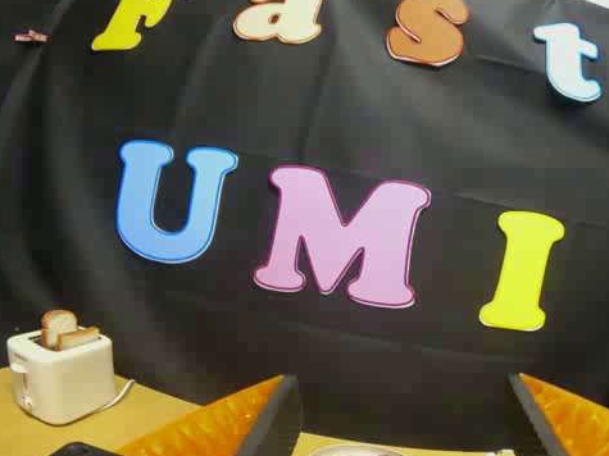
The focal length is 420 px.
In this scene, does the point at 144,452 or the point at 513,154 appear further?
the point at 513,154

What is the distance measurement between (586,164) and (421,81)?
0.458 meters

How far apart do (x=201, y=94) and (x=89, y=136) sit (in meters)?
0.355

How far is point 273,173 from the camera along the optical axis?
0.921 m

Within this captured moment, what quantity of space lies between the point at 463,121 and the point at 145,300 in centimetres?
88.2

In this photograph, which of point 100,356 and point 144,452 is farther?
point 100,356

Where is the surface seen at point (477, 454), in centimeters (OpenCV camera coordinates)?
(31.2, 53.4, 68.2)

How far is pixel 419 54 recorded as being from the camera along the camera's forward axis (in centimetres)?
89.4

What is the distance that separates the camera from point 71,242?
100.7 centimetres

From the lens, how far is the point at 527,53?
2.801 ft

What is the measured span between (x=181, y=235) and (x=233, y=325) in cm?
26.1

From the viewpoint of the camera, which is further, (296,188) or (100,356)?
(296,188)

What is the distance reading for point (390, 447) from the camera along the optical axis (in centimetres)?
76.2

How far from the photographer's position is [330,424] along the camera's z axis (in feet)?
2.822

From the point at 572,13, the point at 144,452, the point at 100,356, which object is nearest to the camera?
the point at 144,452

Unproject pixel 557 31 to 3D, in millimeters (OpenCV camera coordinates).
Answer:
(629, -607, 845)

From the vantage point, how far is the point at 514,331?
0.811 meters

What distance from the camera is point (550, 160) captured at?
828 millimetres

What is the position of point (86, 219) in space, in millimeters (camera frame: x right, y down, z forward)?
(-581, -19, 1002)

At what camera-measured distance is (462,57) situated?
87.8cm

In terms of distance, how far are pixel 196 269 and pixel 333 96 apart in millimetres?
542

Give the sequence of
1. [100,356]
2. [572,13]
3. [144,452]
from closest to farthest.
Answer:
[144,452], [100,356], [572,13]

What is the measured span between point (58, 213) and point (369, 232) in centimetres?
84.4
